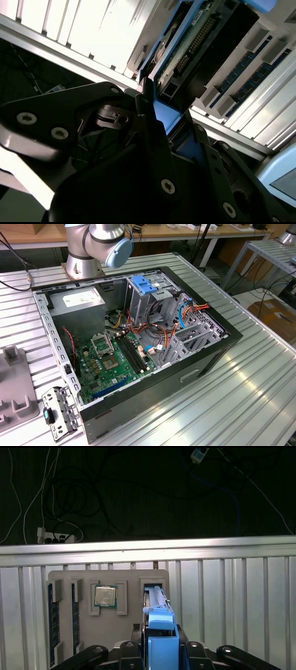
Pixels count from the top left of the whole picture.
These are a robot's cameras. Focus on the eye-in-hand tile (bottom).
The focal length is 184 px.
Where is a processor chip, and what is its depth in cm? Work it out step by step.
Pixel: (104, 596)
Opposite edges: (94, 595), (116, 596)
Span in pixels = √((116 − 94)² + (596 − 595)²) = 22 px
Actual span ≈ 3.7 cm
Depth = focal length × actual span / span in pixels = 184 × 3.7 / 22 = 30.9 cm
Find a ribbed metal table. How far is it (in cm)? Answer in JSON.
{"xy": [231, 600], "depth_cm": 33.2}
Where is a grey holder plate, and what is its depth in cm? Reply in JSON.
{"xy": [129, 628], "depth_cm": 31.7}
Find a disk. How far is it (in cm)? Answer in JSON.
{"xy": [160, 631], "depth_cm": 13.2}
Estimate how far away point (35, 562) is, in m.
0.321
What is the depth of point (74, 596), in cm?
29.6
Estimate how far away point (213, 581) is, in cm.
33.0
